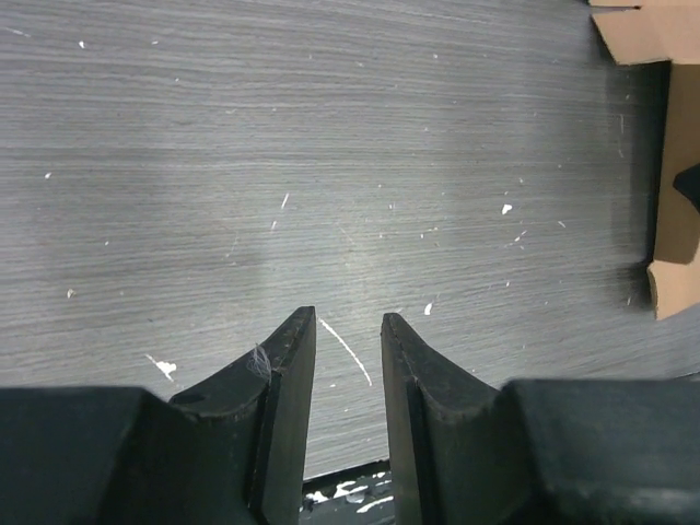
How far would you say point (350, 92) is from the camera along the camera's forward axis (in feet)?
0.948

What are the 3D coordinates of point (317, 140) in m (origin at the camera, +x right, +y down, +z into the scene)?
(-0.022, -0.082, 0.284)

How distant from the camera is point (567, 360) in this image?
15.69 inches

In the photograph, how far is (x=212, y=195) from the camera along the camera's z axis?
263 millimetres

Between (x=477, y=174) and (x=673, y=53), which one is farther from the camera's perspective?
(x=673, y=53)

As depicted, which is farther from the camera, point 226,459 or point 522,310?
point 522,310

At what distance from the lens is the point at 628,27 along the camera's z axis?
0.371 m

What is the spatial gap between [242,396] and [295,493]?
4.0 centimetres

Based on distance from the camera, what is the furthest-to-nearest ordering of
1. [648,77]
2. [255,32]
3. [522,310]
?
[648,77]
[522,310]
[255,32]

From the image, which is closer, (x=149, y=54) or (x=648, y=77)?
(x=149, y=54)

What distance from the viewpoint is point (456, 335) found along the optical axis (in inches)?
13.60

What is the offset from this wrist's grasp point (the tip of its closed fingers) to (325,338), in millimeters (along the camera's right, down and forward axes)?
(-15, 35, 153)

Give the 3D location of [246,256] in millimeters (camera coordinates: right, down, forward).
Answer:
(-67, -5, 275)

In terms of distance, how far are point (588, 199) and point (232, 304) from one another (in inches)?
12.72

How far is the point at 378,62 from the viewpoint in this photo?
29.4 centimetres

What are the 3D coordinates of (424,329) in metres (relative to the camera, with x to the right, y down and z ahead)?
(0.058, 0.051, 0.333)

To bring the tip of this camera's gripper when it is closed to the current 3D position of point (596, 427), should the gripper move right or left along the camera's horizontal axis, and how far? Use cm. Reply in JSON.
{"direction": "right", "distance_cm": 2.1}

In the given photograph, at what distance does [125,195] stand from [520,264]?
0.300 meters

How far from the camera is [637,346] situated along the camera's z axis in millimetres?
435

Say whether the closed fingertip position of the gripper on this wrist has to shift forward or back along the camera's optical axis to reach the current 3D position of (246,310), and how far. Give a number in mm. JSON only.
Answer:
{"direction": "forward", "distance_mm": 130}

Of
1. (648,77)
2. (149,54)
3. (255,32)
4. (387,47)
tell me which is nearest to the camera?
(149,54)

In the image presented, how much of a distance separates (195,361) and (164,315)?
3.5cm

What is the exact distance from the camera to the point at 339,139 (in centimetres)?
29.0

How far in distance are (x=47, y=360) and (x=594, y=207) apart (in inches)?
17.14

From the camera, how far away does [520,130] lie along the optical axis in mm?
347

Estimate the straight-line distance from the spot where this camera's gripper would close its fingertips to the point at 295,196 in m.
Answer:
0.151

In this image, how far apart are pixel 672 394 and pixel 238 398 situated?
0.198ft
